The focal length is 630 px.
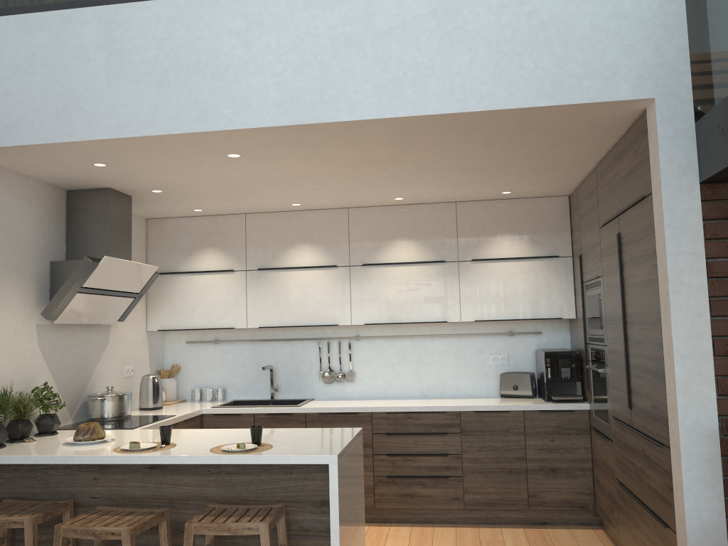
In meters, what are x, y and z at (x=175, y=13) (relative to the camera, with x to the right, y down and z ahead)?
(-0.95, -1.30, 3.16)

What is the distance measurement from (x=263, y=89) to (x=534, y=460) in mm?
3127

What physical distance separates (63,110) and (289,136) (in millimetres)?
1155

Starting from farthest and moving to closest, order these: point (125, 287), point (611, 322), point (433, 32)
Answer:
point (125, 287)
point (611, 322)
point (433, 32)

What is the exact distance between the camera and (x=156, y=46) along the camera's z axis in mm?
3160

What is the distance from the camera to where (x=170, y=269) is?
5253mm

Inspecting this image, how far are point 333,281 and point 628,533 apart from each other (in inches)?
106

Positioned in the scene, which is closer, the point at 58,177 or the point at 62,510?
the point at 62,510

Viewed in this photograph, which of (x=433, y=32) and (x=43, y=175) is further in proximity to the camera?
(x=43, y=175)

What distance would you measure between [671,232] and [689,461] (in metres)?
0.98

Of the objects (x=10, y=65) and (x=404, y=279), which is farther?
(x=404, y=279)

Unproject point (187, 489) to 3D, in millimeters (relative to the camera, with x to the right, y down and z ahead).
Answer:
(-888, 1088, 3170)

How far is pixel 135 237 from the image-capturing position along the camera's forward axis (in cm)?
512

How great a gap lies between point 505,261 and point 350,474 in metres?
2.33

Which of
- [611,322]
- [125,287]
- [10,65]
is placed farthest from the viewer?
[125,287]

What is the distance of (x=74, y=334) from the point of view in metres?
4.24

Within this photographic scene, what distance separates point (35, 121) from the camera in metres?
3.22

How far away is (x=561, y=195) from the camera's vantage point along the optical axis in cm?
487

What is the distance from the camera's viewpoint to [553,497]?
443 cm

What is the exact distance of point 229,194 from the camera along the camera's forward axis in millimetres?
4483

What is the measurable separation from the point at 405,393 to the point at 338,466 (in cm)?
238

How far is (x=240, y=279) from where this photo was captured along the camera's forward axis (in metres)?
5.16

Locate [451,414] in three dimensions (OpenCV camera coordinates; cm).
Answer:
(63, 102, 457)
